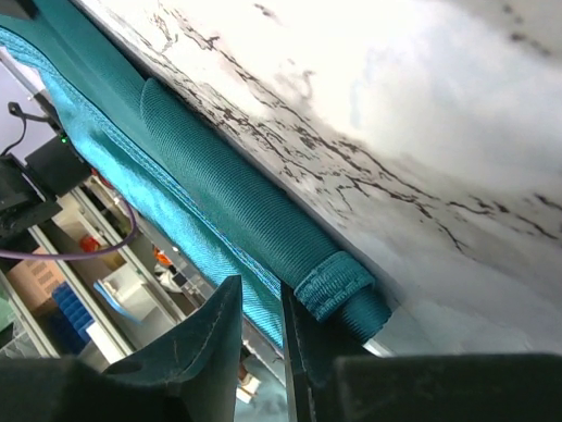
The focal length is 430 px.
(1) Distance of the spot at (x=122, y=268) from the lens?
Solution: 236.7 centimeters
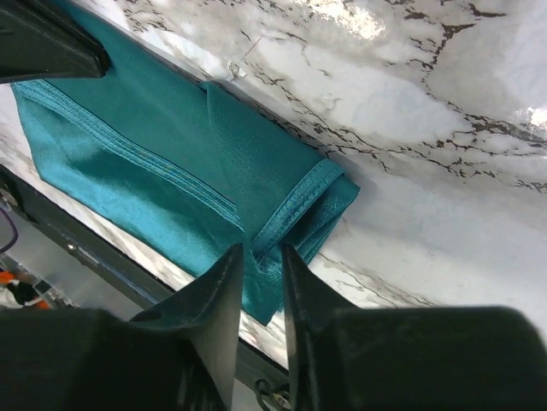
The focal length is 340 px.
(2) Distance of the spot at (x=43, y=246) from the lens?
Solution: 56.2 centimeters
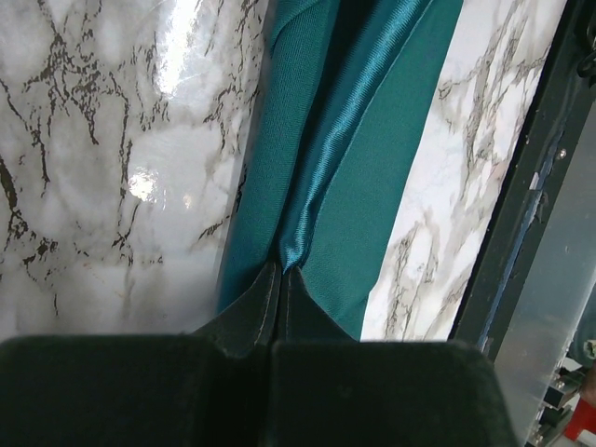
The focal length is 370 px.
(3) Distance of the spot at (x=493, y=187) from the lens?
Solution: 28.0 centimeters
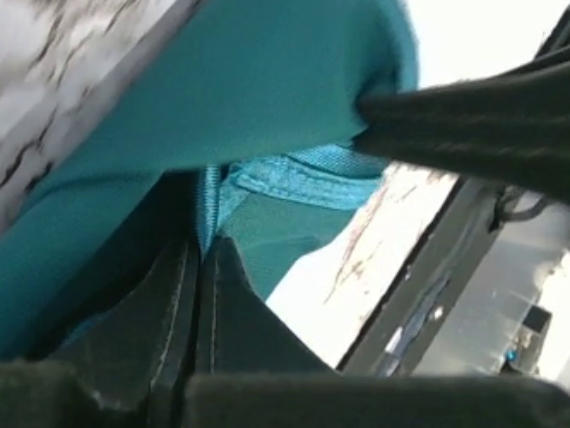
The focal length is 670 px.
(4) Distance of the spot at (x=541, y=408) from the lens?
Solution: 3.4 centimeters
